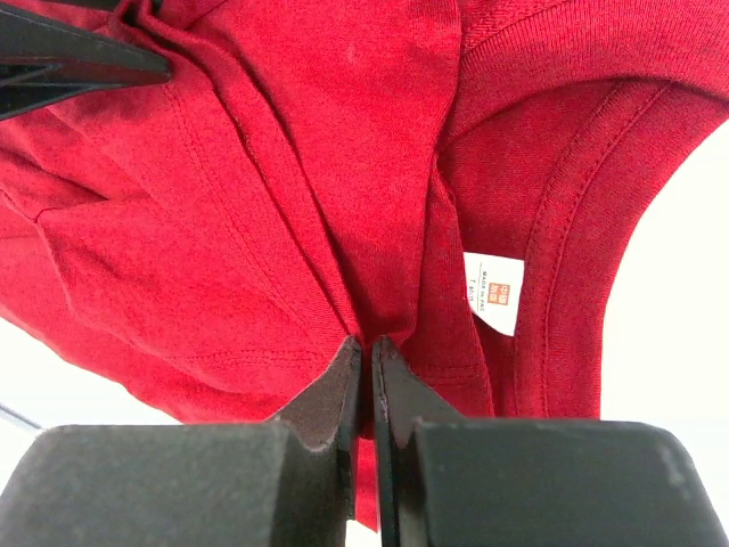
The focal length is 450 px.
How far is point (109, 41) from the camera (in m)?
0.144
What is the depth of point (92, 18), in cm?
17.6
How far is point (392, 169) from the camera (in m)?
0.136
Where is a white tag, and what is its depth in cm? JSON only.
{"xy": [494, 278], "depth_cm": 14.4}
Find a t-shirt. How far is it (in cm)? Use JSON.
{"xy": [256, 210], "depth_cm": 16.2}
